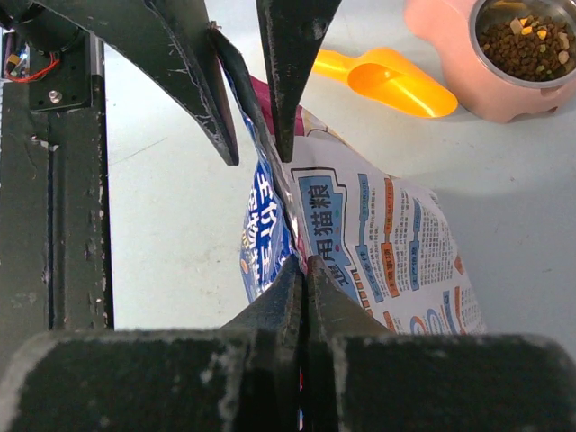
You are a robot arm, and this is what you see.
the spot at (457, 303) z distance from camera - 28.7 centimeters.
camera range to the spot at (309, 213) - 17.5 centimeters.
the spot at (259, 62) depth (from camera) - 46.7 centimeters.
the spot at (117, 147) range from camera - 46.0 centimeters.
